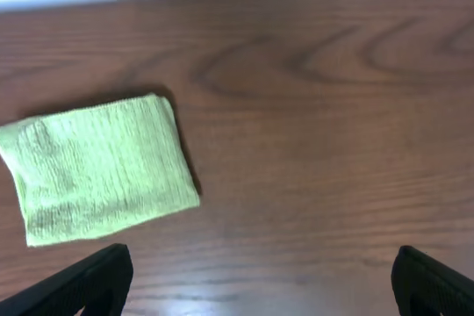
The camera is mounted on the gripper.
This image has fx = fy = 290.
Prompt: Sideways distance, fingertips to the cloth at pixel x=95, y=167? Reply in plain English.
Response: For the fingers to line up with the cloth at pixel x=95, y=167, the hand should shift 6.2 in to the left.

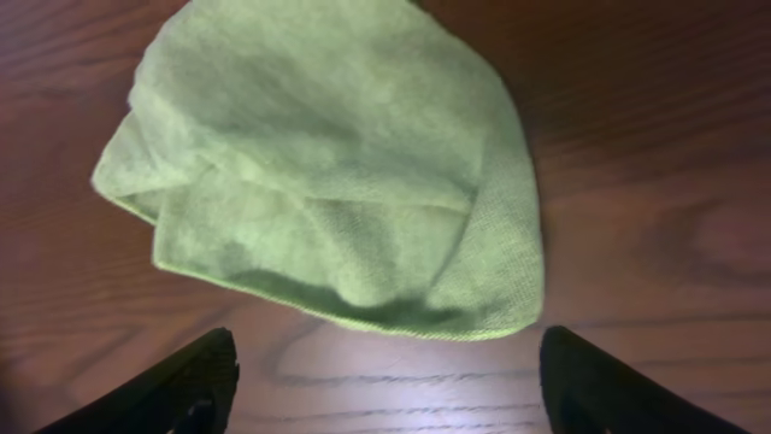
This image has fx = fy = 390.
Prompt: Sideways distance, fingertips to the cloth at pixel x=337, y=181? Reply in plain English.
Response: For the fingers to line up with the cloth, the hand should shift 0.9 in to the left.

